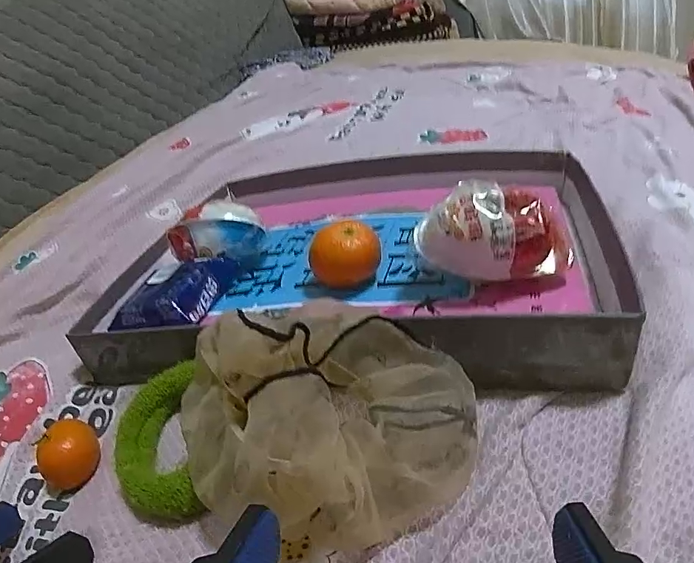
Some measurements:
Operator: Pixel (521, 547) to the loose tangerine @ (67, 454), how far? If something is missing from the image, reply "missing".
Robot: 20.6 cm.
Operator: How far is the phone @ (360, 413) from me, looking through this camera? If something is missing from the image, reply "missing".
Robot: missing
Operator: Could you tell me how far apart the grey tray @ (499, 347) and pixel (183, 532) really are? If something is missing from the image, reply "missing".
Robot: 14.4 cm.
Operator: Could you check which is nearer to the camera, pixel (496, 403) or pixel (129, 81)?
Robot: Pixel (496, 403).
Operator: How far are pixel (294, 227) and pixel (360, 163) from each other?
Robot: 8.2 cm.
